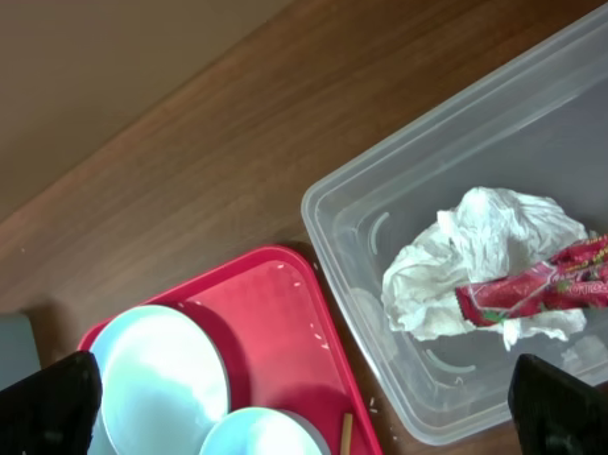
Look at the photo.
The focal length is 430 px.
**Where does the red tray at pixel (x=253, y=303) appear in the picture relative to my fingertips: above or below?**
Above.

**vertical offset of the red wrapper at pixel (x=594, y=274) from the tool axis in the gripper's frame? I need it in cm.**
down by 8.8

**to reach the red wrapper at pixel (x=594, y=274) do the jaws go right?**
Yes.

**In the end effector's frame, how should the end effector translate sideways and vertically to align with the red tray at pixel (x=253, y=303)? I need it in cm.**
left by 5.1, down by 18.0

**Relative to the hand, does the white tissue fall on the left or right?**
right

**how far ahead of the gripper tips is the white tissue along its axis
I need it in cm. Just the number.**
21.7

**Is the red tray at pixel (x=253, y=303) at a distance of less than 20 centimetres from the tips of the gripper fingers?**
No.

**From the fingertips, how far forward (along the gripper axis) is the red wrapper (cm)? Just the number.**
18.1

